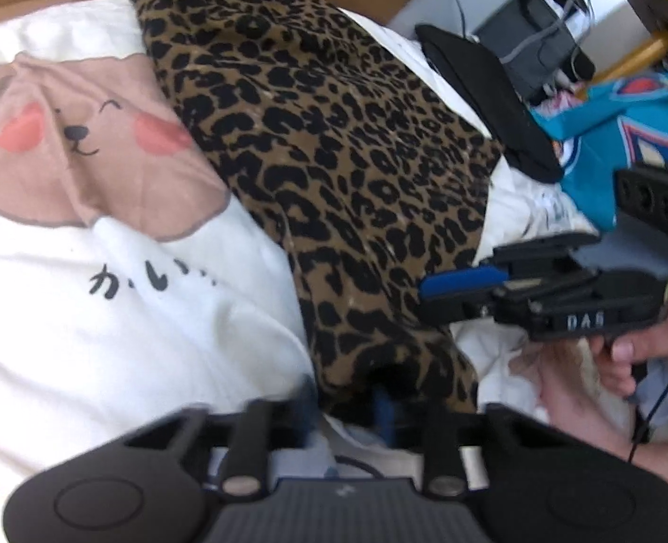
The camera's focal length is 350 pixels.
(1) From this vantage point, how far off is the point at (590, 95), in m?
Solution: 0.414 m
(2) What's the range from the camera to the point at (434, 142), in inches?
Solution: 13.3 in
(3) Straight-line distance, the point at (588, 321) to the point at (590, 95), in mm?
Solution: 519 mm
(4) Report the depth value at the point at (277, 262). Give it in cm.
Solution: 18.8 cm
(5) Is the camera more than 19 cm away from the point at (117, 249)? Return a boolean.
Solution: false
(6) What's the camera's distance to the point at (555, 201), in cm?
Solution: 44.7 cm
